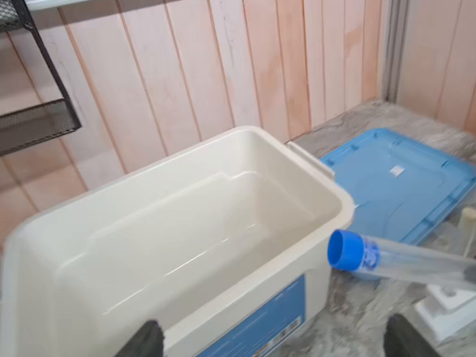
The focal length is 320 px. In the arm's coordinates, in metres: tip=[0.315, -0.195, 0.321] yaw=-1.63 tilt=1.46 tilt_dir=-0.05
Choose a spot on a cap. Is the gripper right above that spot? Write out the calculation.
Cap: pixel (344, 250)
Going straight down, the gripper lands: below the picture
Gap right in the picture ≈ 0.030 m
Gap up in the picture ≈ 0.039 m
Picture right, in the arm's axes = (cos(yaw), sin(yaw)) = (cos(-1.63), sin(-1.63)) = (-0.059, -0.998)
Picture up, in the arm's axes = (-sin(yaw), cos(yaw)) = (0.998, -0.059)
Move = gap right × picture right + gap up × picture up = 0.030 × (-0.059, -0.998) + 0.039 × (0.998, -0.059) = (0.037, -0.032) m
Goal = tip + move = (0.315, -0.195) + (0.037, -0.032) = (0.352, -0.227) m
Distance to move = √(0.037² + (-0.032)²) = 0.049 m
Lined up (within 0.02 m)? 0.049 ≥ 0.02, so no
